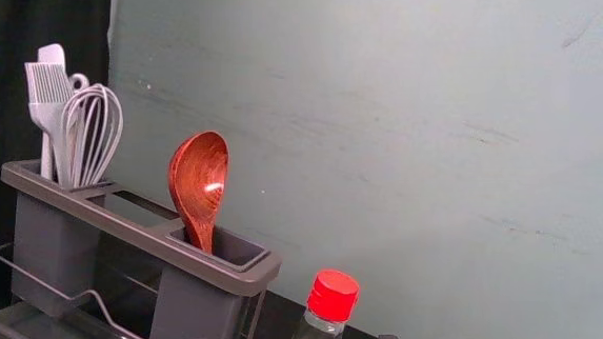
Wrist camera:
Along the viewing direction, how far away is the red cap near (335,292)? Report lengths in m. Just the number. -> 0.259
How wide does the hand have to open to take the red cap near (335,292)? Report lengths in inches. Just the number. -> 1.1
